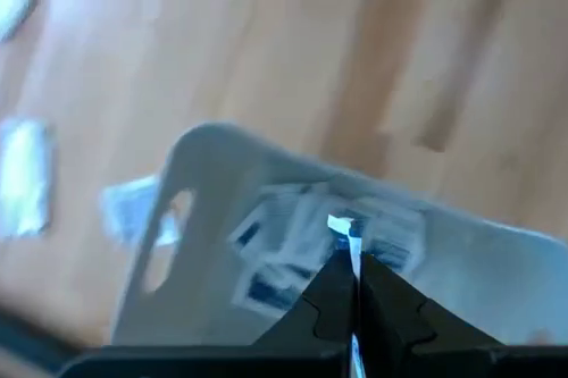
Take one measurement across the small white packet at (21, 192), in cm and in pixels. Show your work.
Real size ≈ 8.9 cm
Edge pixels: (19, 235), (26, 119)
Apparent size = √((26 - 19)² + (235 - 119)²) = 116 px
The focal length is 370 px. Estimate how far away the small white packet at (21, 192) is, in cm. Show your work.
Distance = focal length · real size / apparent size = 370 · 8.9 / 116 = 28.4 cm
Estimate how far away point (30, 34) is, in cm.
28.0
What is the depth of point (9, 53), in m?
0.282
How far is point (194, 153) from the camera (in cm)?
17.9
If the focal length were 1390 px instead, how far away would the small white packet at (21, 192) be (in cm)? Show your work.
Distance = focal length · real size / apparent size = 1390 · 8.9 / 116 = 106.6 cm
